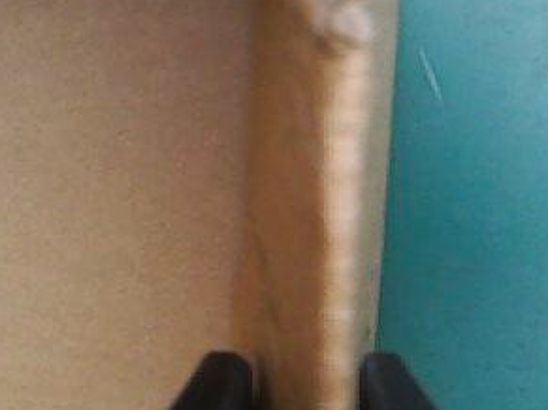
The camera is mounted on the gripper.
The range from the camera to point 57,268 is 19.7 centimeters.
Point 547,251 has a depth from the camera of 18.1 centimeters.
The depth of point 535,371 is 18.6 centimeters.
